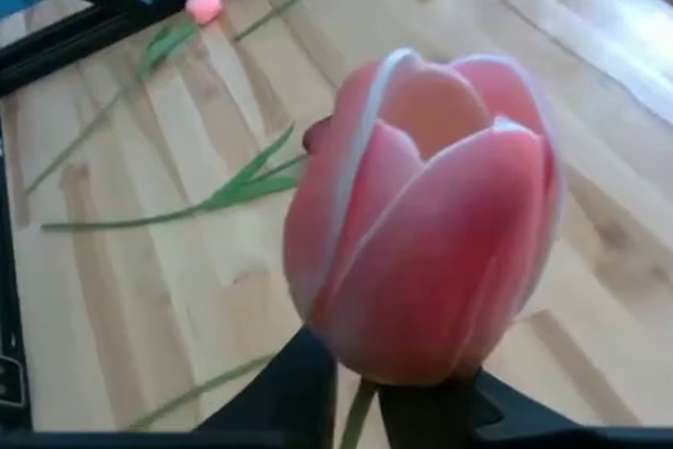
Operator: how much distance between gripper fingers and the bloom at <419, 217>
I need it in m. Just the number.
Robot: 0.046
